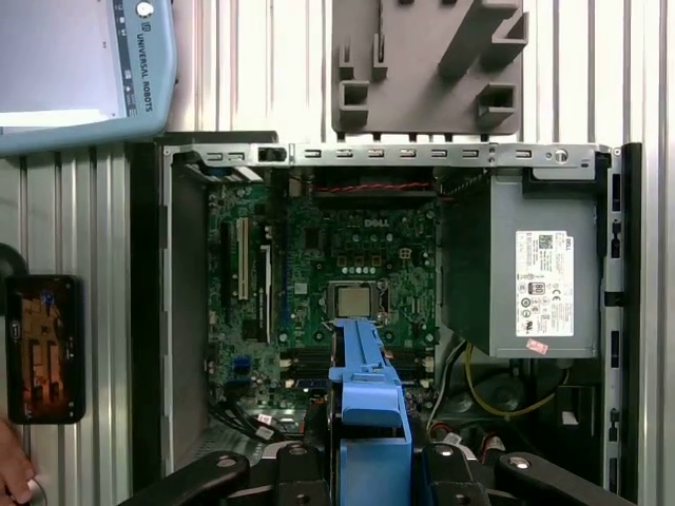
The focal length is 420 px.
**Question:** What would the phone at (43,320) measure tip to tip?
**Answer:** Around 165 mm, longest side.

**Question:** closer one? the blue carrier bracket at (375,459) / the phone at (43,320)
**Answer:** The blue carrier bracket is closer to the camera.

**Question:** For a two-finger grasp, how wide is the phone at (43,320)?
**Answer:** About 83 mm.

